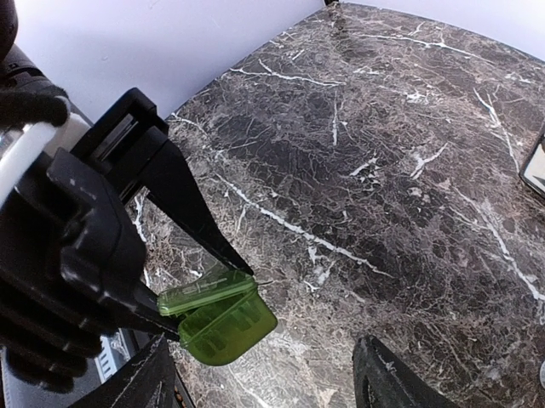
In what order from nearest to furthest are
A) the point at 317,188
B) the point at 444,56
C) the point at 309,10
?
the point at 317,188 < the point at 444,56 < the point at 309,10

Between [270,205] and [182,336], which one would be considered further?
[270,205]

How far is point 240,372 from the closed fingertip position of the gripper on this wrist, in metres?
0.204

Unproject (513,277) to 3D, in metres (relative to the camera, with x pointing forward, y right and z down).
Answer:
(0.198, 0.232, 0.068)

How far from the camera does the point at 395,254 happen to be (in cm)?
26.3

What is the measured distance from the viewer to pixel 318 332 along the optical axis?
0.832 ft

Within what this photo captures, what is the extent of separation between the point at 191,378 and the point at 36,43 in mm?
628

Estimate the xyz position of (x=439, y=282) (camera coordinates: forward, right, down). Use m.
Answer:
(0.230, 0.162, 0.072)

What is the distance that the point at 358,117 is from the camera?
14.72 inches

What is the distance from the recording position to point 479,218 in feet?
0.789

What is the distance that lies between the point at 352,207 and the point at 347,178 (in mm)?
40

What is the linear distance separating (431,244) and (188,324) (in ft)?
0.790

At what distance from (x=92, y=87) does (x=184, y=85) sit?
0.207 m

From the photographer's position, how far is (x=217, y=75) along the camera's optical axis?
63.4 cm

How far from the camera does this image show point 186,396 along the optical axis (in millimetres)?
263

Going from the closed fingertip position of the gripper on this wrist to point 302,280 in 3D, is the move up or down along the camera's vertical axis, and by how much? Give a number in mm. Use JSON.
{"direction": "down", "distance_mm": 26}

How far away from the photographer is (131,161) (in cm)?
10.3

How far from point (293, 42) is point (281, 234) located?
0.452 m

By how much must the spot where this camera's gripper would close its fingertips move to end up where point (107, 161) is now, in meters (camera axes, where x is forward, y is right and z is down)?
(0.009, -0.062, -0.069)

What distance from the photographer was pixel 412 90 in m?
0.362

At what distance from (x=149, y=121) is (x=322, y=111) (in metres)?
0.341

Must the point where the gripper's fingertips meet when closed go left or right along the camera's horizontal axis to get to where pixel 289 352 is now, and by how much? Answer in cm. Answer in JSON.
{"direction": "right", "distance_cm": 2.4}

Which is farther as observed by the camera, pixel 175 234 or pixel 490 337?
pixel 175 234

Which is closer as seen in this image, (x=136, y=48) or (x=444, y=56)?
(x=444, y=56)

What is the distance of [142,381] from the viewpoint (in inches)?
2.66

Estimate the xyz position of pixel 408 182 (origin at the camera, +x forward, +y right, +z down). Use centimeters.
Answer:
(29.6, 15.9, -2.5)

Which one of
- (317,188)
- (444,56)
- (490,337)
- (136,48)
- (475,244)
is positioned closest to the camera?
(490,337)
